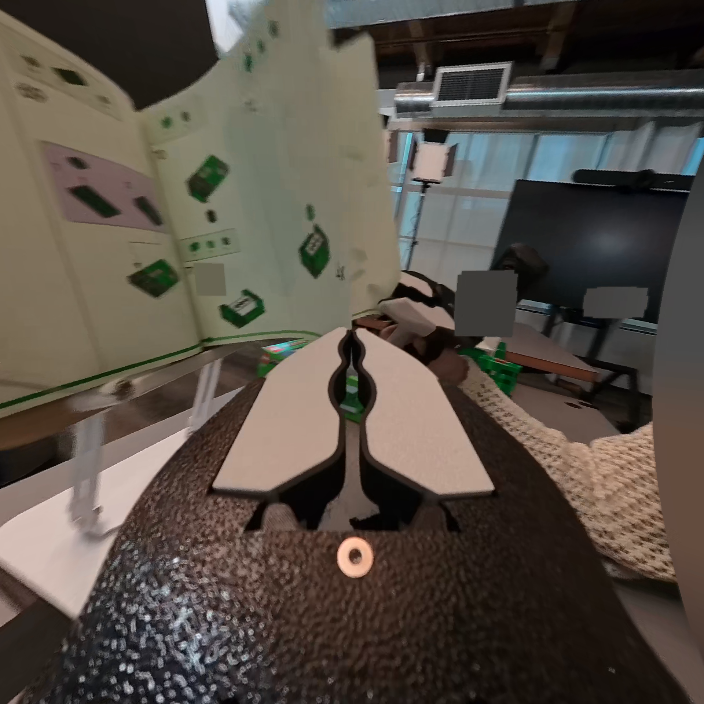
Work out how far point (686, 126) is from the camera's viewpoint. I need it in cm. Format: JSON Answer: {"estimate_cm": 281.0}
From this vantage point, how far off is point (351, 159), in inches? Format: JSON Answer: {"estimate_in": 8.0}
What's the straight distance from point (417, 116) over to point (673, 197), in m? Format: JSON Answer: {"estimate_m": 2.501}
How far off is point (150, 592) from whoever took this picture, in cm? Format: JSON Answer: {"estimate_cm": 4.6}
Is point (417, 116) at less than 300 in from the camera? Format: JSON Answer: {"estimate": true}
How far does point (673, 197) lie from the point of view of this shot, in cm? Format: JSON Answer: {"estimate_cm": 220.6}
